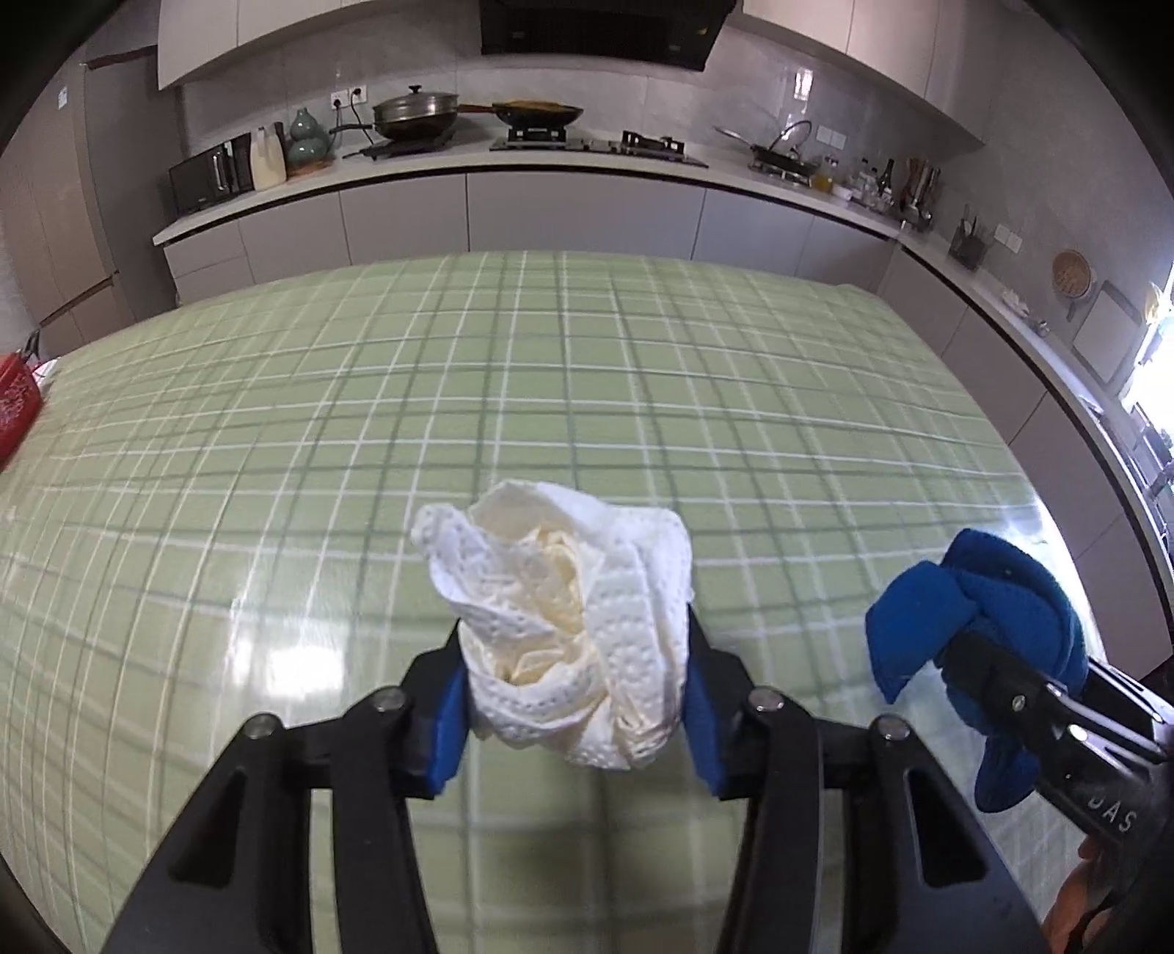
Input: The white paper towel: how wide?
(a) 5 centimetres
(b) 3 centimetres
(c) 1 centimetre
Output: (a) 5 centimetres
